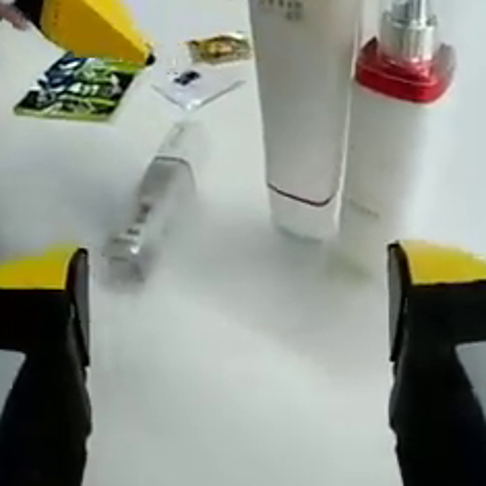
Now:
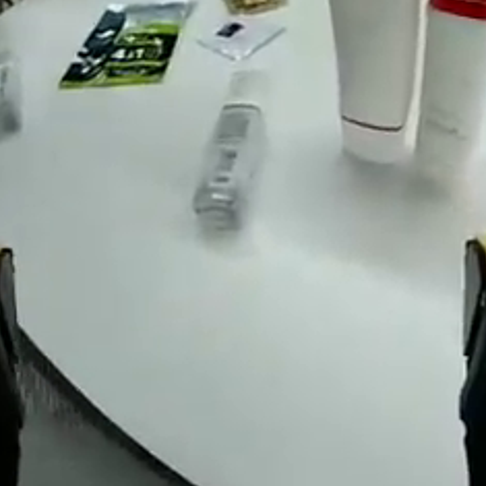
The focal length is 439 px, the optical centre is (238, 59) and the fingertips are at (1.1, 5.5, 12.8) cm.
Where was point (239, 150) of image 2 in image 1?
[156, 204]
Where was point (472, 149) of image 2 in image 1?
[395, 233]
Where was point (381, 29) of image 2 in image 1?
[305, 98]
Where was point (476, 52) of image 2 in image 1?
[402, 134]
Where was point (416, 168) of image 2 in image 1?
[339, 247]
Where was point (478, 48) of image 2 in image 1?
[404, 129]
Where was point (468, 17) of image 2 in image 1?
[391, 96]
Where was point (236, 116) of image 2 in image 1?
[162, 169]
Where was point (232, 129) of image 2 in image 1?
[155, 182]
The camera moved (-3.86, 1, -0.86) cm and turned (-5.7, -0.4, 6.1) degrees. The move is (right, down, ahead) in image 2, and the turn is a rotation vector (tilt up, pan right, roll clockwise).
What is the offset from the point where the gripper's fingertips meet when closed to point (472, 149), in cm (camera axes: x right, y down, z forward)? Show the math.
Same point in image 1: (395, 233)
Lens distortion: too large to triangulate
Depth ≈ 20.9 cm
Right of the camera ≈ 12.7 cm
Down from the camera ≈ 4.9 cm
From the fingertips = (right, down, depth) − fingertips = (12.7, 4.9, 20.9) − (1.1, 5.5, 12.8) = (11.6, -0.6, 8.1) cm
Would the fingertips close on that exact spot? no
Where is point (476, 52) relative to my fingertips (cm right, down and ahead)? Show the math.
Same point in image 1: (402, 134)
Lens distortion: too large to triangulate
Depth ≈ 17.7 cm
Right of the camera ≈ 10.8 cm
Down from the camera ≈ -0.3 cm
From the fingertips = (right, down, depth) − fingertips = (10.8, -0.3, 17.7) − (1.1, 5.5, 12.8) = (9.7, -5.8, 4.9) cm
Would the fingertips close on that exact spot? no
